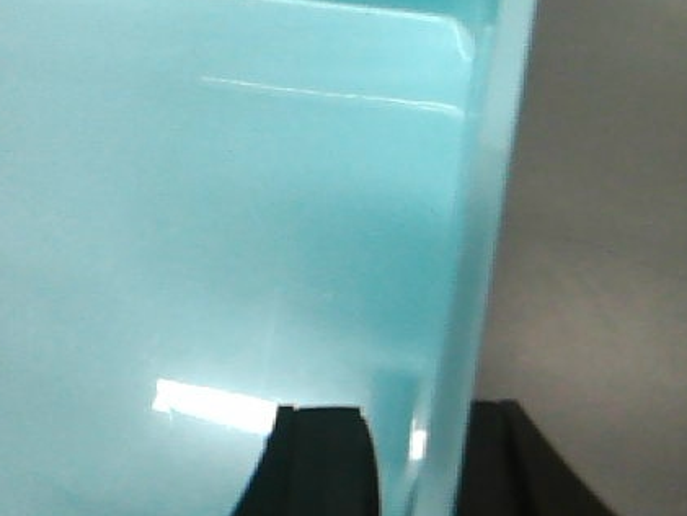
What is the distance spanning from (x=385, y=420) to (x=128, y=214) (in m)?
0.082

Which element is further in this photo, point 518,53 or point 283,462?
point 518,53

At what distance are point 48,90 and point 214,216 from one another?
2.11 inches

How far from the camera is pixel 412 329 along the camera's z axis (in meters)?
0.201

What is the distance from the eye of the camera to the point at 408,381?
19.9 cm

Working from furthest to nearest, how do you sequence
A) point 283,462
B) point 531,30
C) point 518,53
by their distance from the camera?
1. point 531,30
2. point 518,53
3. point 283,462

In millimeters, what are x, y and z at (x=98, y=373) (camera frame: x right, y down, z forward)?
(-59, 28, 202)

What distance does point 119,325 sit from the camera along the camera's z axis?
20.3cm

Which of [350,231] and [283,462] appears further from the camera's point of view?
[350,231]

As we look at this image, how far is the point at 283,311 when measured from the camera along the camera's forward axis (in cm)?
20.0

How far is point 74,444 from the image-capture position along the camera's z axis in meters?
0.198

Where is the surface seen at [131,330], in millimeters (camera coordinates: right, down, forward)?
(-52, 18, 202)

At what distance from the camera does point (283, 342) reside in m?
0.198

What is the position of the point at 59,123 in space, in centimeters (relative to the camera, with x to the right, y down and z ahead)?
(-7.2, -3.4, 20.9)

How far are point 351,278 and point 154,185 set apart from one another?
0.055 m

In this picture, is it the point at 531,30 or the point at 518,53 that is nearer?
the point at 518,53

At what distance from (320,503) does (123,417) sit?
122 millimetres

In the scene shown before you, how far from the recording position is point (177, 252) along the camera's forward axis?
203mm

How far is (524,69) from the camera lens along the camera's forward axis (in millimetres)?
276

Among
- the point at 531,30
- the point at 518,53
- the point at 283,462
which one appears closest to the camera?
the point at 283,462

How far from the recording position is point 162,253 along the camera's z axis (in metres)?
0.204

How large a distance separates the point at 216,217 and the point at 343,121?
40 mm

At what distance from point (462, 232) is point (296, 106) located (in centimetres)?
5.3
